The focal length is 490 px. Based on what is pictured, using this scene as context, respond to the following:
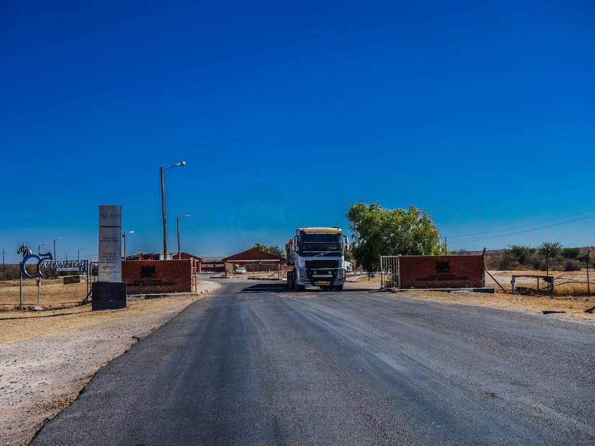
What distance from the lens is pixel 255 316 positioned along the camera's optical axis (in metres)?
15.3

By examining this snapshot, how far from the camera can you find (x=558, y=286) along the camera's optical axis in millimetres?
27727

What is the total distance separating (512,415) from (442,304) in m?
14.5

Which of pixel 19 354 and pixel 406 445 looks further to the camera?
pixel 19 354

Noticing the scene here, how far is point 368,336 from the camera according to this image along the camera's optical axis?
1045 centimetres

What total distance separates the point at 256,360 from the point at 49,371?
11.5 feet

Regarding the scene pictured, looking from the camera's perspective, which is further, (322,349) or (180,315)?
(180,315)

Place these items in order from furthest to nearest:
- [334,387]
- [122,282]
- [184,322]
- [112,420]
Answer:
[122,282] → [184,322] → [334,387] → [112,420]

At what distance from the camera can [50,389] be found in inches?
278

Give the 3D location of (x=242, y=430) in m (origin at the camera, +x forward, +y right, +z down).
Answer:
(4.84, -0.54, 2.04)

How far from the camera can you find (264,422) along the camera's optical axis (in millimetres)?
5047

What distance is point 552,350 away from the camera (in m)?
8.59

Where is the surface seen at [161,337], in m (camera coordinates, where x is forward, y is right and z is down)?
(11.42, -3.14, 2.65)

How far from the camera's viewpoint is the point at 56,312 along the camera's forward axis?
20.6 m

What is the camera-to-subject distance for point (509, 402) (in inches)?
221

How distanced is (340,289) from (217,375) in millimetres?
24167

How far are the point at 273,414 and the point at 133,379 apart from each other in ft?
9.23

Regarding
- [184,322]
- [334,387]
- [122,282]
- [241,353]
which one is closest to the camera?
[334,387]

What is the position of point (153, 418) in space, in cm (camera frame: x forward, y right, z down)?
(531, -155, 211)

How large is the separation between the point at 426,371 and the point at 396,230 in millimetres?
37733

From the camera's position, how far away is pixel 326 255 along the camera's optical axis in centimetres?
2970

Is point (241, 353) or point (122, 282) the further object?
point (122, 282)

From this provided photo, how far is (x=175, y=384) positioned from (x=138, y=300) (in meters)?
20.9
